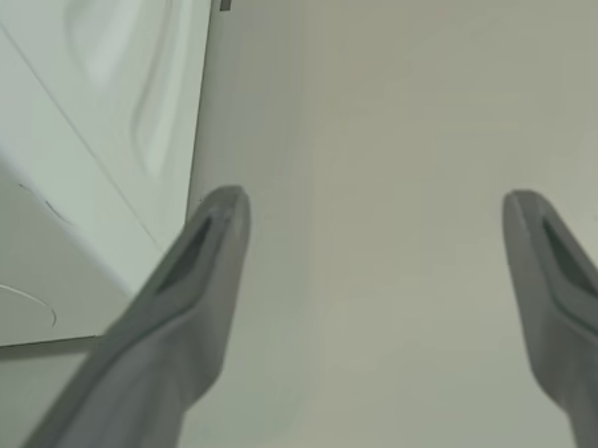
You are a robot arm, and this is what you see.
If I'm looking through this camera, how far away is the point at x=206, y=78?
a) 63.3 centimetres b) 30.5 centimetres c) 7.1 centimetres d) 14.7 centimetres
a
Which of the point at x=53, y=65 and the point at x=345, y=159 is at the front, depth-wise?
a) the point at x=53, y=65 b) the point at x=345, y=159
a
Tell me how far into the scene the point at x=352, y=382 sits, measured from the camera.
a) 63.7 centimetres b) 22.7 centimetres c) 32.1 centimetres d) 45.2 centimetres
d
How far off is the point at x=44, y=304 from whoever took this picture?
a) 271.8 centimetres b) 78.4 centimetres c) 146.0 centimetres d) 42.1 centimetres
d
Would you say the point at x=240, y=68 sits under 25 centimetres away from the camera?
a) Yes b) No
b
Is it more than 30 centimetres from the camera to the point at x=68, y=296?
a) Yes b) No
a
How far is the point at x=206, y=78 located from the point at x=352, y=382?
a) 16.8 centimetres b) 33.2 centimetres c) 65.7 centimetres
b
